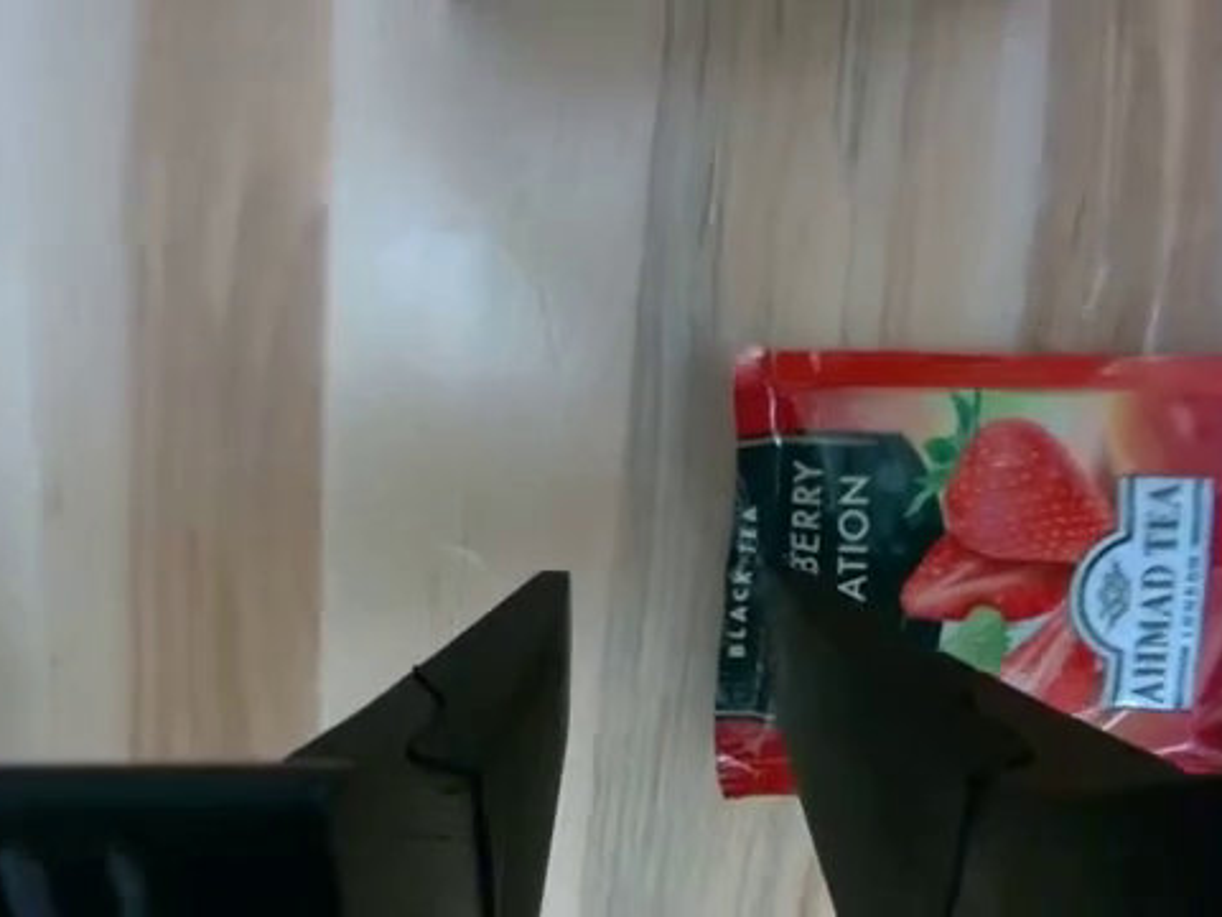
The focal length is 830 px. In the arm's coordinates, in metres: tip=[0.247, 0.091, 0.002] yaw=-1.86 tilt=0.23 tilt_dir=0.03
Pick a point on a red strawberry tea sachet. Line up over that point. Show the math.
Red strawberry tea sachet: pixel (1001, 561)
Going straight down, the gripper lands at: (674, 591)
Offset right in the image ≈ 0.044 m
Offset up in the image ≈ 0.006 m
Image right, in the arm's axes = (cos(yaw), sin(yaw)) = (cos(-1.86), sin(-1.86)) = (-0.285, -0.958)
Image up, in the arm's axes = (-sin(yaw), cos(yaw)) = (0.958, -0.285)
Move = offset right · image right + offset up · image up = 0.044 · (-0.285, -0.958) + 0.006 · (0.958, -0.285) = (-0.007, -0.044) m
Target = tip + move = (0.247, 0.091) + (-0.007, -0.044) = (0.240, 0.047) m
Distance to move = √((-0.007)² + (-0.044)²) = 0.045 m
Lined up before moving (within 0.02 m)? 0.045 ≥ 0.02, so no
